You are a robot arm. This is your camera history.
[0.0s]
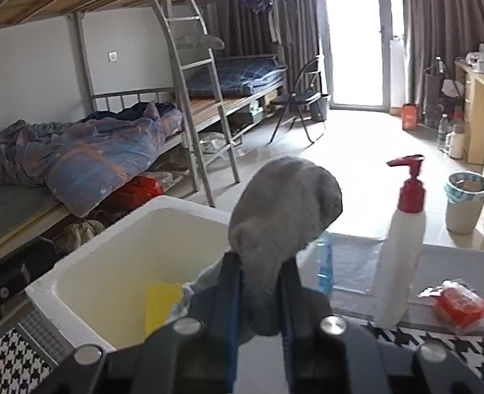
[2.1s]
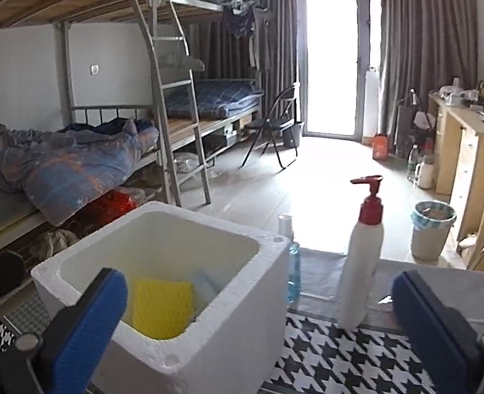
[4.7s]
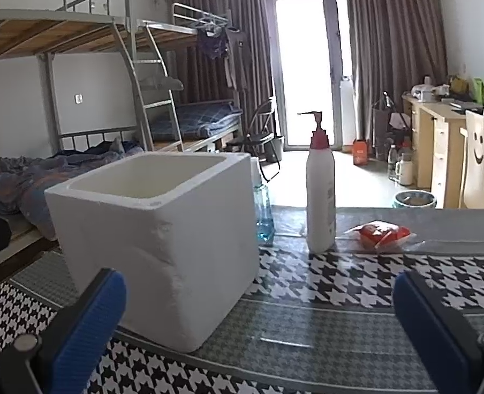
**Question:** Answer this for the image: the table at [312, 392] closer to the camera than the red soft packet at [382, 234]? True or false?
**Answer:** True

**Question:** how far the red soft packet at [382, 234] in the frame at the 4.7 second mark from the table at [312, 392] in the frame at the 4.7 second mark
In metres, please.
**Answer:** About 0.27 m

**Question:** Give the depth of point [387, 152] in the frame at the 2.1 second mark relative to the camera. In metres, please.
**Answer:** About 3.26 m

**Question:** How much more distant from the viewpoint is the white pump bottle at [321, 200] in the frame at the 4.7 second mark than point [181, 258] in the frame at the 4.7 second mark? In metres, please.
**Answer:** About 0.16 m

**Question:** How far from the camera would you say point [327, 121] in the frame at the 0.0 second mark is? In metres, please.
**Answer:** About 3.42 m

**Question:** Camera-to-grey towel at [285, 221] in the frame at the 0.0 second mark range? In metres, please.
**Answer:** About 0.11 m

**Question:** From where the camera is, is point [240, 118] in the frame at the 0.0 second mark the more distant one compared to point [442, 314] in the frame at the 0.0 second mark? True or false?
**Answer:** True

